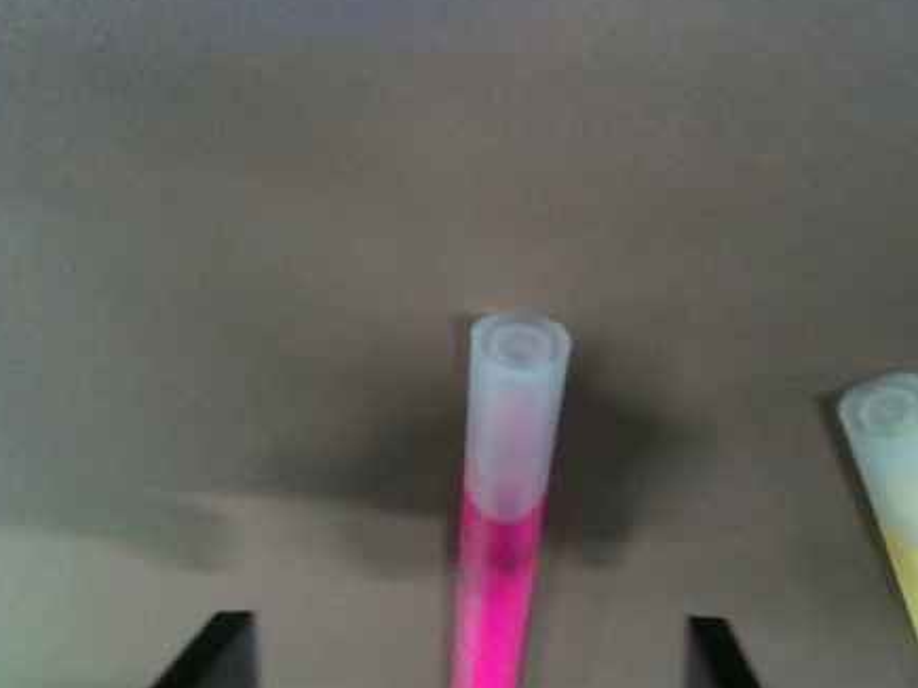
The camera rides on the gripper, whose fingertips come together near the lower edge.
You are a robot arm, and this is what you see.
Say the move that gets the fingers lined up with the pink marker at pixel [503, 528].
Right: 0.7 centimeters, up: 3.4 centimeters.
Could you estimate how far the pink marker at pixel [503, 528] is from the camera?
Roughly 15.0 centimeters.
